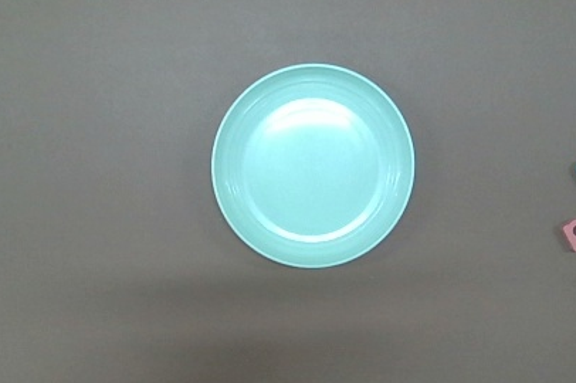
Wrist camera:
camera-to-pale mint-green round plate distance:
557 millimetres.
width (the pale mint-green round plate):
198 millimetres.
